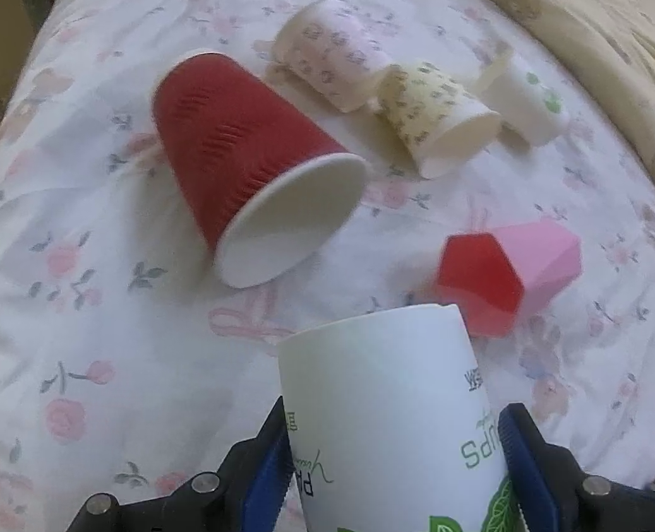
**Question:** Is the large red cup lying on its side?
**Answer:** Yes, the large red cup is lying on its side.

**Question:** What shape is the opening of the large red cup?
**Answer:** The opening of the large red cup is round.

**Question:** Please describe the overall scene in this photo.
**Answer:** Several paper cups, including a large red one and smaller patterned ones, lie on a pale fabric printed with flowers. A pink and red faceted object rests among them. In the foreground, a black gripper holds a white cup with green printing.

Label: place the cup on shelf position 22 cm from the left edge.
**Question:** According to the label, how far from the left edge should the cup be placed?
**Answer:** The cup should be placed 22 cm from the left edge.

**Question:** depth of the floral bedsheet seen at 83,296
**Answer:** Estimated at 17.6 cm.

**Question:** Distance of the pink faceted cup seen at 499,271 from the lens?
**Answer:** About 19.6 cm from the camera.

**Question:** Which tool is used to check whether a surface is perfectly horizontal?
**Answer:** A spirit level

